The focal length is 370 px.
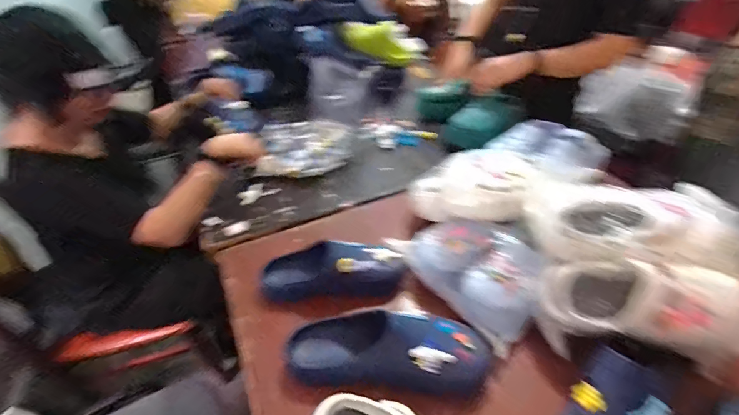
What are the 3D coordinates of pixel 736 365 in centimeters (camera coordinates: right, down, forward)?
(55.5, 24.0, 56.4)

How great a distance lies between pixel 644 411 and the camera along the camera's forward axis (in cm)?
47.8

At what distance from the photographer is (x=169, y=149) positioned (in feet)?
4.753

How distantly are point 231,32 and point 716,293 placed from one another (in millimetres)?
1342

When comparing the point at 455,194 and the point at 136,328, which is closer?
the point at 455,194

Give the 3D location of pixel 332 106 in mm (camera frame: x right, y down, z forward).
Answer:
(-111, -301, 1112)

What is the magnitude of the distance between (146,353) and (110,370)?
4.30 inches

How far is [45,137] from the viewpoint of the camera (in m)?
0.823

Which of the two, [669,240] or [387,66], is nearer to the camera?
[669,240]

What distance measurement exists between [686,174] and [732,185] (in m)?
0.148

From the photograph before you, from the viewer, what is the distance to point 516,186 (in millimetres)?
657

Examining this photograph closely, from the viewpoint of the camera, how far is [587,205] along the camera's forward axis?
58.4 centimetres

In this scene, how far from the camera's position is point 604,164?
0.907m

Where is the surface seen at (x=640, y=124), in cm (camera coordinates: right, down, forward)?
(117.1, -35.8, 161.0)

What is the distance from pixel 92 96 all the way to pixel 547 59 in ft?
3.657

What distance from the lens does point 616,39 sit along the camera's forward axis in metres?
0.978

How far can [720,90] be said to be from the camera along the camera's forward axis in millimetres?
1326

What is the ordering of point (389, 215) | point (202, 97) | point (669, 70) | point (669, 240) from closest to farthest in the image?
point (669, 240) < point (389, 215) < point (202, 97) < point (669, 70)

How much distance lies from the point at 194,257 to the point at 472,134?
3.069 feet

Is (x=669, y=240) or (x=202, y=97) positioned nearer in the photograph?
(x=669, y=240)

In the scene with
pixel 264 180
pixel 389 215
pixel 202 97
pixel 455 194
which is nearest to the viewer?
pixel 455 194

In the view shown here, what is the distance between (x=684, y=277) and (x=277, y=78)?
1.263 m

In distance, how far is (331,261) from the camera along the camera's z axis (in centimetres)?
67.4
